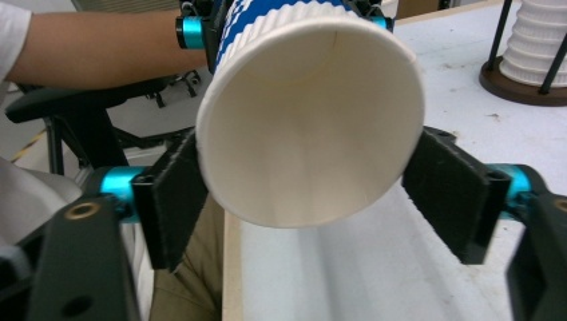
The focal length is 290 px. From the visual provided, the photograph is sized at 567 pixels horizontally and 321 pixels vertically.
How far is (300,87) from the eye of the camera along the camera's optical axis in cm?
14.7

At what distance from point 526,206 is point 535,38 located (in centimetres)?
30.0

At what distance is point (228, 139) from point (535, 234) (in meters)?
0.087

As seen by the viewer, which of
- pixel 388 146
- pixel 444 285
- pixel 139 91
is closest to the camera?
pixel 388 146

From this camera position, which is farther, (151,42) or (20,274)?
(151,42)

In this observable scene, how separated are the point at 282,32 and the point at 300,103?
7.7 centimetres

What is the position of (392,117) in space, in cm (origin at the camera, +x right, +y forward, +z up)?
(3.8, 10.0, 1.5)

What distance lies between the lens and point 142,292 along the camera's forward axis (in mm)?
264

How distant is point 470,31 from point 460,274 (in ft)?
1.388

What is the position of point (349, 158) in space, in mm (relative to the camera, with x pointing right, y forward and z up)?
(27, 120, 1)

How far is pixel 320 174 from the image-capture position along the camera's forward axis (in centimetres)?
12.2

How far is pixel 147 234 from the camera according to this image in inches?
2.98

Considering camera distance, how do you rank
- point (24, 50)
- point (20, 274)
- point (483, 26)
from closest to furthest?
point (20, 274) < point (24, 50) < point (483, 26)

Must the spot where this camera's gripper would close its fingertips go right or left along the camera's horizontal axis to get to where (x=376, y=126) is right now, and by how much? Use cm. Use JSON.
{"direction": "right", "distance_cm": 2.6}

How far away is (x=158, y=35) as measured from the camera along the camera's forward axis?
1.050 ft

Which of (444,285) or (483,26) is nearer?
(444,285)

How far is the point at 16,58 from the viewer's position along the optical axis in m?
0.300

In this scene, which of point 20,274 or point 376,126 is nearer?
point 20,274

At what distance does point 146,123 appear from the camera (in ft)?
5.382

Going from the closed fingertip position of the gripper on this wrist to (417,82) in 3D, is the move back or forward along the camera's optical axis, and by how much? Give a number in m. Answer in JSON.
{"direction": "back", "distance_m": 0.028}

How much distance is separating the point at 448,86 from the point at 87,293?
15.18 inches

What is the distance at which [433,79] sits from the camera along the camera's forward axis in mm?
356

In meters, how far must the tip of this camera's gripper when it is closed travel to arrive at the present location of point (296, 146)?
0.022

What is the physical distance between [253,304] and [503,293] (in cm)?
14.7

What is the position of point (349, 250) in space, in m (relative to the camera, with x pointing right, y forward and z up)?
(0.046, 0.202, -0.063)

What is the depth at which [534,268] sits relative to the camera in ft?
0.209

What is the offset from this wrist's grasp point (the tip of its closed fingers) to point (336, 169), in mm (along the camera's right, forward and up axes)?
(13, 9, 3)
